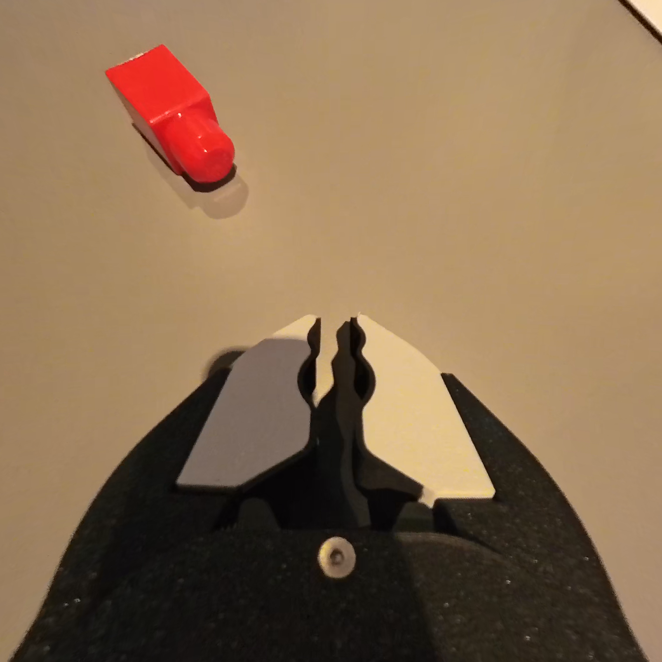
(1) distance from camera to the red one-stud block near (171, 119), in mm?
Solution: About 147mm.
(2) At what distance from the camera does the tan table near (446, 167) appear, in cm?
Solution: About 18cm.
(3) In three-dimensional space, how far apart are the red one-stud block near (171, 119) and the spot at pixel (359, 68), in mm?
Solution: About 127mm.
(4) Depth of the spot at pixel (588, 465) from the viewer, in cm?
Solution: About 14cm.
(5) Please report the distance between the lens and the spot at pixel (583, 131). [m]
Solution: About 0.20m.
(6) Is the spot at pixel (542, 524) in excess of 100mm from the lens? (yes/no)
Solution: No.
